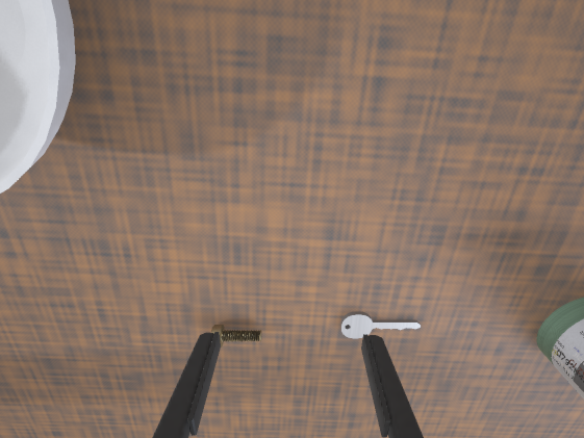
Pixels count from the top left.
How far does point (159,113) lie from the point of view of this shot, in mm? The depth of point (159,113) is 164 millimeters.
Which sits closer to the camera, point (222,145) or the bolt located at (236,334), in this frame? Comparing point (222,145) and the bolt located at (236,334), the smaller distance from the camera belongs to point (222,145).
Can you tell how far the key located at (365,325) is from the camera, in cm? In this image, the depth of the key located at (365,325) is roughly 21.7 centimeters.
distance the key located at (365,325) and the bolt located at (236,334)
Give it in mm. The segment joining the key located at (365,325) and the bolt located at (236,334) has a length of 89 millimeters.
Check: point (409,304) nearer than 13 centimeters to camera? No.
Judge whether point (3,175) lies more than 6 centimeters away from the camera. Yes.
